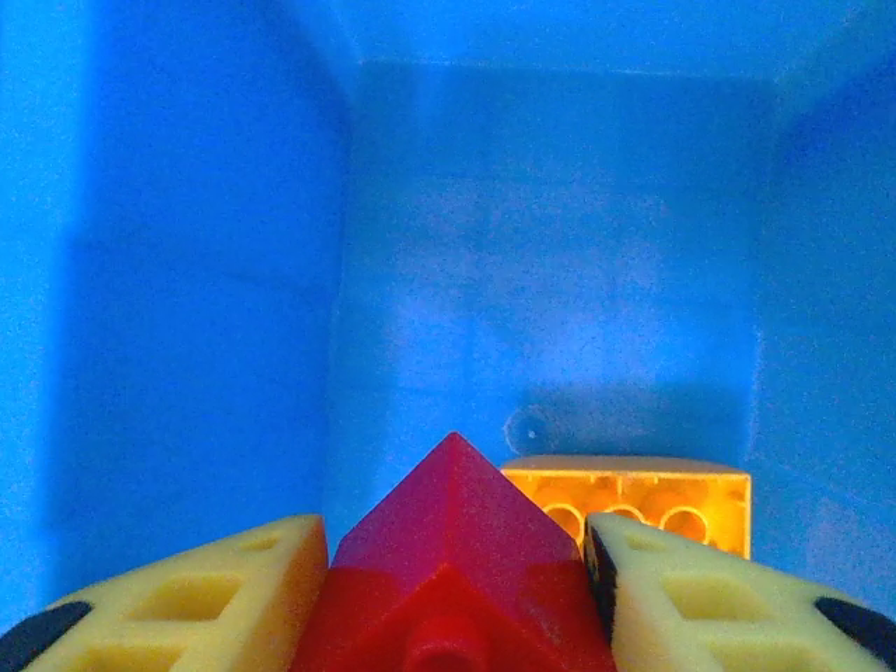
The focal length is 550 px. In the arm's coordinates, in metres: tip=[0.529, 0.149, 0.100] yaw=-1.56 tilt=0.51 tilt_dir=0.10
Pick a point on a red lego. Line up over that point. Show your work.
Red lego: pixel (455, 577)
Going straight down, the gripper lands at: (450, 545)
Error right in the image ~ 0.003 m
Error up in the image ~ 0.007 m (as if seen from straight overhead; perspective puts the point's pixel below the landing spot)
Image right, in the arm's axes = (cos(yaw), sin(yaw)) = (cos(-1.56), sin(-1.56)) = (0.011, -1.000)
Image up, in the arm's axes = (-sin(yaw), cos(yaw)) = (1.000, 0.011)
Move = error right * image right + error up * image up = 0.003 * (0.011, -1.000) + 0.007 * (1.000, 0.011) = (0.007, -0.003) m
New position = tip + move = (0.529, 0.149) + (0.007, -0.003) = (0.536, 0.146) m
Length of the move = sqrt(0.007**2 + (-0.003)**2) = 0.008 m
Lined up before the move (within 0.02 m)? 0.008 < 0.02, so yes
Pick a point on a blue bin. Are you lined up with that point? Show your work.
Blue bin: pixel (318, 237)
Going straight down, the gripper lands at: (450, 545)
Error right in the image ~ -0.036 m
Error up in the image ~ 0.065 m
Image right, in the arm's axes = (cos(yaw), sin(yaw)) = (cos(-1.56), sin(-1.56)) = (0.011, -1.000)
Image up, in the arm's axes = (-sin(yaw), cos(yaw)) = (1.000, 0.011)
Move = error right * image right + error up * image up = -0.036 * (0.011, -1.000) + 0.065 * (1.000, 0.011) = (0.065, 0.037) m
New position = tip + move = (0.529, 0.149) + (0.065, 0.037) = (0.594, 0.186) m
Length of the move = sqrt(0.065**2 + 0.037**2) = 0.075 m
Lined up (within 0.02 m)? 0.075 >= 0.02, so no
